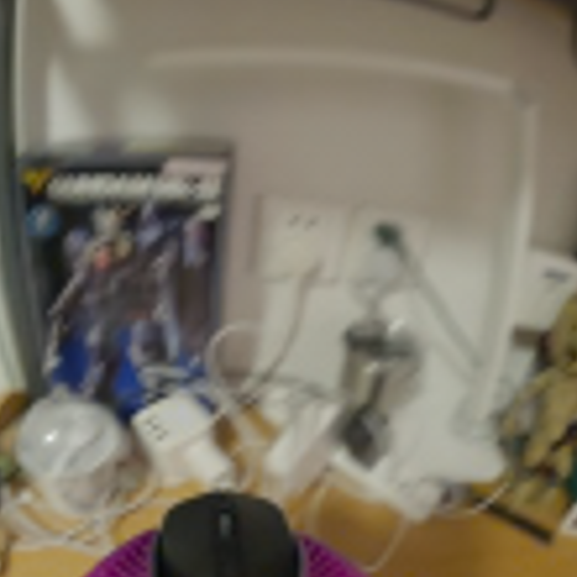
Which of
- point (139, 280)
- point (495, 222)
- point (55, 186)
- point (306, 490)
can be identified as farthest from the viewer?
point (495, 222)

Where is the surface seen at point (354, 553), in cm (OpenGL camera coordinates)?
(7.0, -24.5, -38.0)

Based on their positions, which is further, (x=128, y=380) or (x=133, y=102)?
(x=128, y=380)

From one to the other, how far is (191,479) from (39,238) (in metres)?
0.285

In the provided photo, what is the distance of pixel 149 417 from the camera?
430mm

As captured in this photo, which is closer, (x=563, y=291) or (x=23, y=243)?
(x=23, y=243)

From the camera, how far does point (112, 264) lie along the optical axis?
396mm

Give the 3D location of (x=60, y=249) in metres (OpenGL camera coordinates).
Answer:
(-0.206, 0.042, -0.384)

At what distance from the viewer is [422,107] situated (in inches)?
16.74

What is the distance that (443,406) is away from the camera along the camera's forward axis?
56.8 centimetres

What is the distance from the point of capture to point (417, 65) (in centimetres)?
40.4

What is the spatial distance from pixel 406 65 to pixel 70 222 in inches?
13.82

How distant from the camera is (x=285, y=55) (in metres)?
0.398

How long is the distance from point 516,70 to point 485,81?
0.147 feet

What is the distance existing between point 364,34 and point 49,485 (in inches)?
20.01

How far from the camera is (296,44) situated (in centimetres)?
39.4

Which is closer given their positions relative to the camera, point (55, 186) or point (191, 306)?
point (55, 186)

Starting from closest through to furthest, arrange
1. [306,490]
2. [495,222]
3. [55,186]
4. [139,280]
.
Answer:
[55,186]
[139,280]
[306,490]
[495,222]

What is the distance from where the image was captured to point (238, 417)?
51.9cm

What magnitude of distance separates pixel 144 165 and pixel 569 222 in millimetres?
482

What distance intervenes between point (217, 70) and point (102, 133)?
13.0 cm

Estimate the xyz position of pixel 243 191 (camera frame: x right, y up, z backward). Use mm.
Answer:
(-43, 99, -457)

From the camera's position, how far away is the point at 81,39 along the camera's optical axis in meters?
0.372
